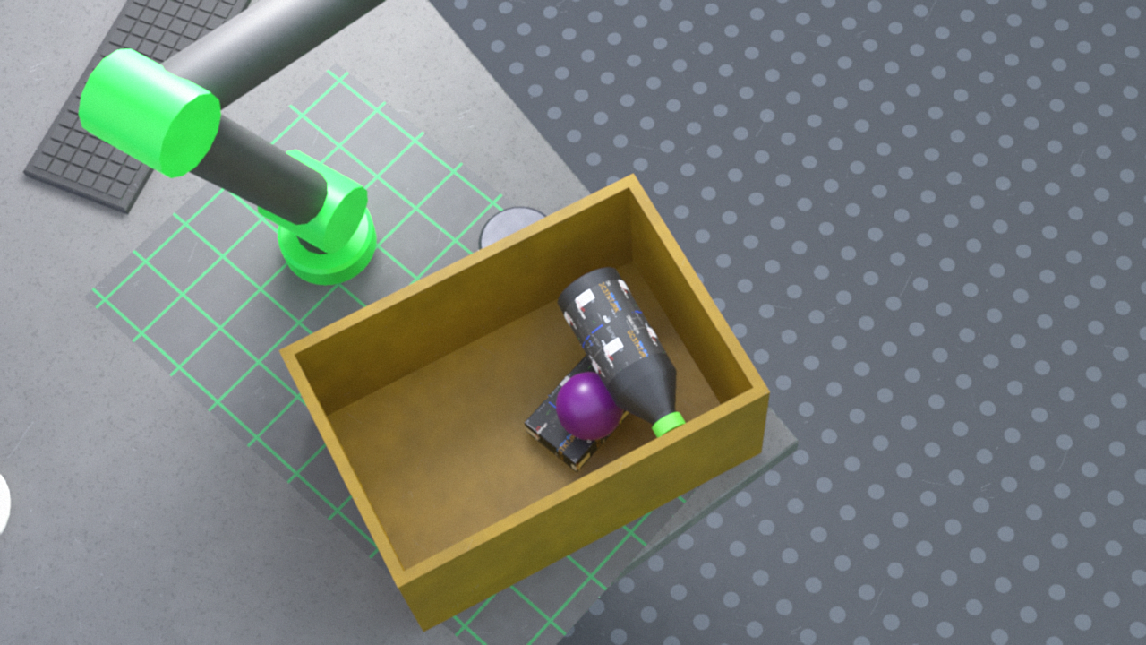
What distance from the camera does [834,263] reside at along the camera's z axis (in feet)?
8.91

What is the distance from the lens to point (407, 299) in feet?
5.43

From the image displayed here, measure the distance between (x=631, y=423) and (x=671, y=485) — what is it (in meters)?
0.10

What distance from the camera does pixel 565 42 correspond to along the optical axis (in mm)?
2903

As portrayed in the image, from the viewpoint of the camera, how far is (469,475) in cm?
175.3

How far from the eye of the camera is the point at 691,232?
9.026 ft

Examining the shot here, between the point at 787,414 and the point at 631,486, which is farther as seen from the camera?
the point at 787,414

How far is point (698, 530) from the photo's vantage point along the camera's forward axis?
8.392 feet

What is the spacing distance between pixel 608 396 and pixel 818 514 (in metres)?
0.96

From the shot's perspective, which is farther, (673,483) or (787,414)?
(787,414)

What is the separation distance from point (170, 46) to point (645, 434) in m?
0.70

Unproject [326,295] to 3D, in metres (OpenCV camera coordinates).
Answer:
(-0.261, -0.029, 1.844)

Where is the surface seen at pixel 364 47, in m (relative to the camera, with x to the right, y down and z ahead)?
(-0.235, -0.311, 1.964)

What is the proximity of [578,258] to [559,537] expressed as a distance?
0.960ft

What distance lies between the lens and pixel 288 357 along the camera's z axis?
1.63 metres

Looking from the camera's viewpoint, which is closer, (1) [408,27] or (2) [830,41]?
(1) [408,27]

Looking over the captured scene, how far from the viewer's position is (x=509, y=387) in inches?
70.39
